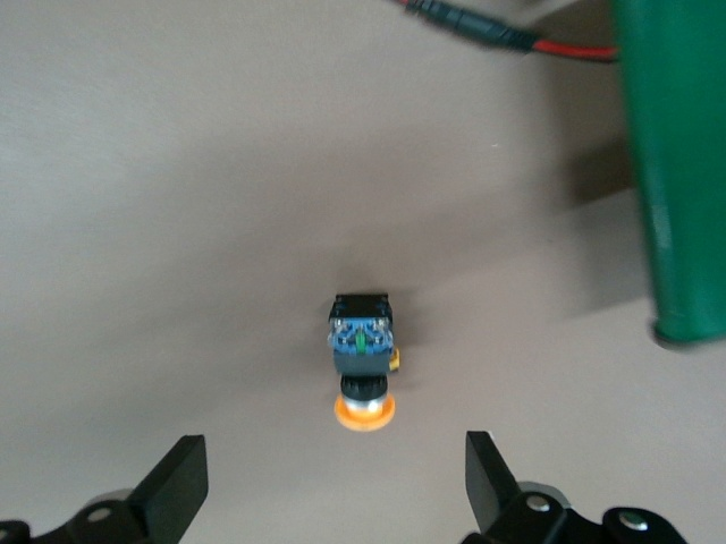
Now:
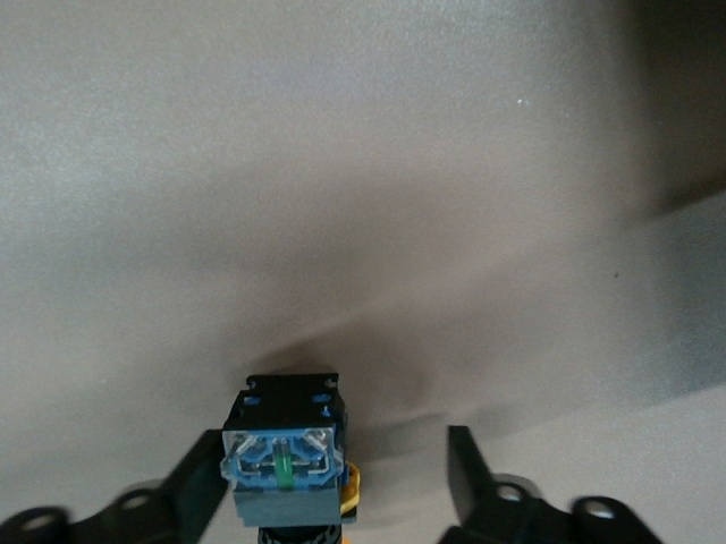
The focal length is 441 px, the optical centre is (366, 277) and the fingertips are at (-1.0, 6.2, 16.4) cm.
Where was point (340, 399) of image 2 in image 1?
[389, 308]
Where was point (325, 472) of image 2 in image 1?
[382, 345]
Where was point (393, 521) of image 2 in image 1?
[415, 385]
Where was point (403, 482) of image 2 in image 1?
[422, 361]
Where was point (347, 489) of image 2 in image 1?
[392, 357]
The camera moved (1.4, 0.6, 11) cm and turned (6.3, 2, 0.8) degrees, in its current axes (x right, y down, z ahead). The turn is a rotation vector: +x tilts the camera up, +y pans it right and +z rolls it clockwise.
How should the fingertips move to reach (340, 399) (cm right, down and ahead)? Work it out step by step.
Match in image 1: (389, 308)
Lens distortion: small
With the camera's turn undone = (389, 308) rotated by (-6.3, -2, -0.8) degrees = (375, 357)
Parallax in y = 357 - 399 = -42 px
Pixels from centre = 357 - 277 = 80 px
Depth = (focal length * move down - pixels from centre * move ahead) / parallax = (441 * 0.6 - 80 * 11) / (-42) = (264.6 - 880) / (-42) = -615.4 / (-42) = 14.7 cm
Right of the camera = (x - centre x) * depth / focal length = (340 - 366) * 14.7 / 441 = -0.9 cm
Down from the camera = (y - centre y) * depth / focal length = (399 - 277) * 14.7 / 441 = 4.1 cm
Offset = (right, down, depth) - fingertips = (-0.9, 4.1, 14.7) - (-1.0, 6.2, 16.4) = (0.1, -2.1, -1.7) cm
Between the fingers? no
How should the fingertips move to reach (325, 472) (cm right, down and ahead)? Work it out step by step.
Match in image 1: (382, 345)
Lens distortion: small
With the camera's turn undone = (382, 345) rotated by (-6.3, -2, -0.8) degrees = (368, 396)
Parallax in y = 396 - 472 = -76 px
Pixels from centre = 396 - 277 = 119 px
Depth = (focal length * move down - pixels from centre * move ahead) / parallax = (441 * 0.6 - 119 * 11) / (-76) = (264.6 - 1309) / (-76) = -1044.4 / (-76) = 13.7 cm
Right of the camera = (x - centre x) * depth / focal length = (325 - 366) * 13.7 / 441 = -1.3 cm
Down from the camera = (y - centre y) * depth / focal length = (472 - 277) * 13.7 / 441 = 6.1 cm
Offset = (right, down, depth) - fingertips = (-1.3, 6.1, 13.7) - (-1.0, 6.2, 16.4) = (-0.3, -0.1, -2.7) cm
Between the fingers? maybe
